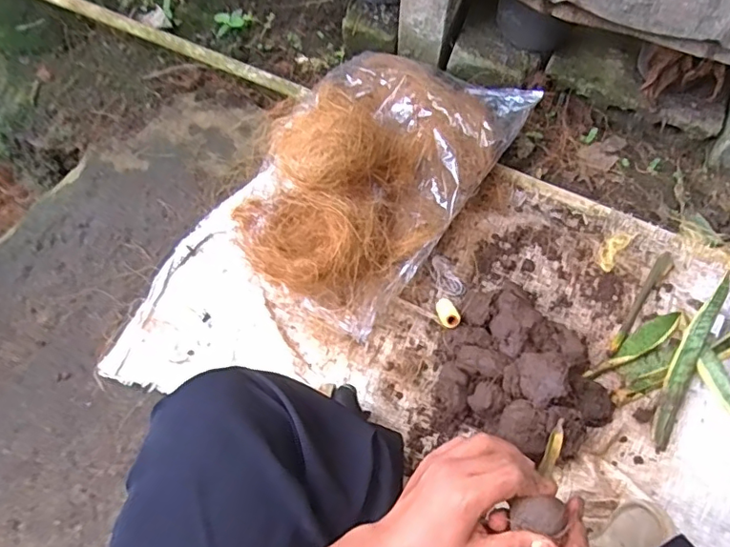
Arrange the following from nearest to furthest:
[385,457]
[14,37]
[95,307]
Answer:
[385,457]
[95,307]
[14,37]

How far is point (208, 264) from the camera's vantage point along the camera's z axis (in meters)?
0.79

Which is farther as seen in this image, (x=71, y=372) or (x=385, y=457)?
(x=71, y=372)

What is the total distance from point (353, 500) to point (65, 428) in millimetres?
433

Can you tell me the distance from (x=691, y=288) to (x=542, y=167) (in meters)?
0.29

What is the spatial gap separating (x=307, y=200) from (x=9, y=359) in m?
0.43

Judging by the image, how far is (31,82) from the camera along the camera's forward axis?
0.97m

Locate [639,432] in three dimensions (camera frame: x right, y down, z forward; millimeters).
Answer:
(355, 205, 678)

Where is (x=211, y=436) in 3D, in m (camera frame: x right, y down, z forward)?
(-0.122, 0.131, 0.444)

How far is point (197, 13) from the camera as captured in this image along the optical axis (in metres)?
1.04

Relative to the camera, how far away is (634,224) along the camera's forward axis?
798mm

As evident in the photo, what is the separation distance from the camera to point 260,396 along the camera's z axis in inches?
18.43

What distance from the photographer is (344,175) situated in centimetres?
67.1

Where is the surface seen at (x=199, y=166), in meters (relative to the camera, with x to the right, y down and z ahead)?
(-0.257, -0.168, 0.870)

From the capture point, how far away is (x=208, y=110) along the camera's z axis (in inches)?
36.33

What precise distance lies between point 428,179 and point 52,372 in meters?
0.55

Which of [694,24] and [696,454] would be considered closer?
[694,24]

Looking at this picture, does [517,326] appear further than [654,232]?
No

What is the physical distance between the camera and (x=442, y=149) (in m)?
0.76

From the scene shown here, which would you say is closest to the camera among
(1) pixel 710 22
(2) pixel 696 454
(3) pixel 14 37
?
(1) pixel 710 22

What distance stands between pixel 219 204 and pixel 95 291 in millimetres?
207

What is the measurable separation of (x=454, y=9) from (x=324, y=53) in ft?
0.86

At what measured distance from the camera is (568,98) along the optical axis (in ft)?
2.89
